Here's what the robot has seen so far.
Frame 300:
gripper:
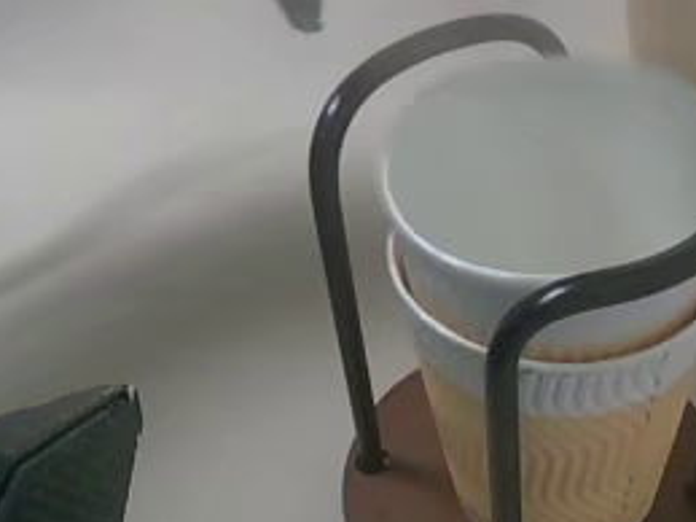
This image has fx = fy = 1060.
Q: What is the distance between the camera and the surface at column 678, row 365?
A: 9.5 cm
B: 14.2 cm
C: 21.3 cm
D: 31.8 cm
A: C
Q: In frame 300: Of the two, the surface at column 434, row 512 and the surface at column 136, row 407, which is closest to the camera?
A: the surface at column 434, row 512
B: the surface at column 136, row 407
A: B
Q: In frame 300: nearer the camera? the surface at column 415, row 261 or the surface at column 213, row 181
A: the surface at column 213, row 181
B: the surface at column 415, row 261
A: B
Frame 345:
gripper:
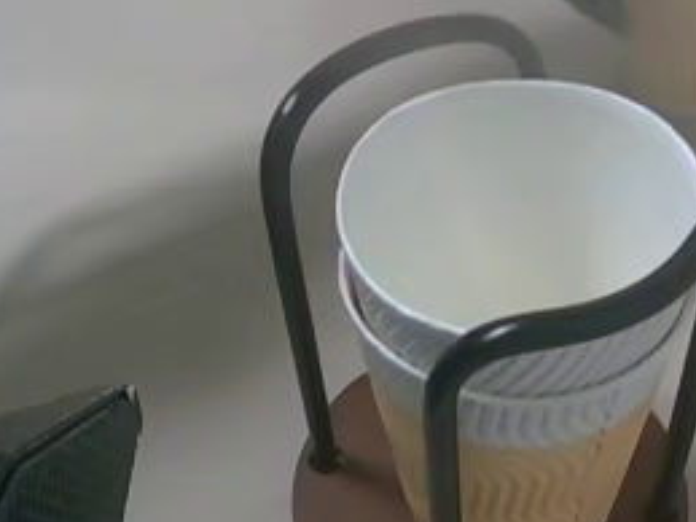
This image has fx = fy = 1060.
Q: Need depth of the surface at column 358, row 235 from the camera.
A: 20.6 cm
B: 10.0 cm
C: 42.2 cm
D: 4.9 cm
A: A
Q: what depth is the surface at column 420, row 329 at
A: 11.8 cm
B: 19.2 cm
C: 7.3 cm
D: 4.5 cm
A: B
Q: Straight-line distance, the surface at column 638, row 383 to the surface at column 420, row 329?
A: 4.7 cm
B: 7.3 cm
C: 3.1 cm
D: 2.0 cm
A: A
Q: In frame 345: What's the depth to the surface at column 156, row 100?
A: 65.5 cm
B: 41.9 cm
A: B
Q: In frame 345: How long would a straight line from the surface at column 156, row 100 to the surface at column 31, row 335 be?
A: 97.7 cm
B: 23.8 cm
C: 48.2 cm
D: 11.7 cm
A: D
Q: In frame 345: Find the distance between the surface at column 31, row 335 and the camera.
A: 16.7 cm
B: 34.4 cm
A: B
